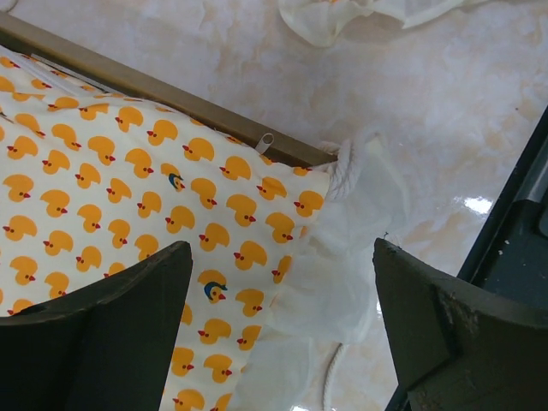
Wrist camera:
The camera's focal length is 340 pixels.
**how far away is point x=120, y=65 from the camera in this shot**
0.196m.

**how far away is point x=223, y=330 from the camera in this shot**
0.173m.

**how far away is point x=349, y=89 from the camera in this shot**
0.292m.

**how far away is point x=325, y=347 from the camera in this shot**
0.287m.

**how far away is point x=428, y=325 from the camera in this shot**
0.092m.

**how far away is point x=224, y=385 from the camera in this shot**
0.180m.

